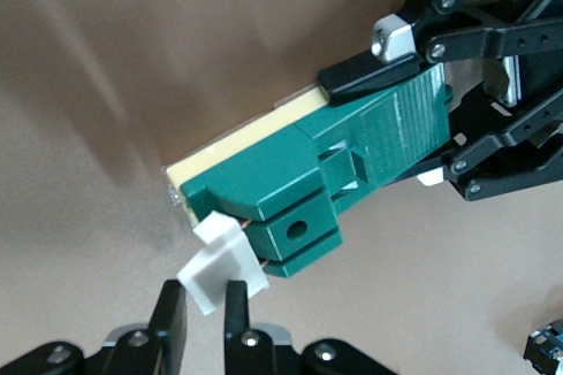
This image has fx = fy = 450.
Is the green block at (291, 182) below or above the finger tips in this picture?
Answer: above
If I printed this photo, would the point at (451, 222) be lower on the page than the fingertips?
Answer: no
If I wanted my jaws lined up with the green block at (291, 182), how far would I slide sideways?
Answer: 3.1 centimeters right
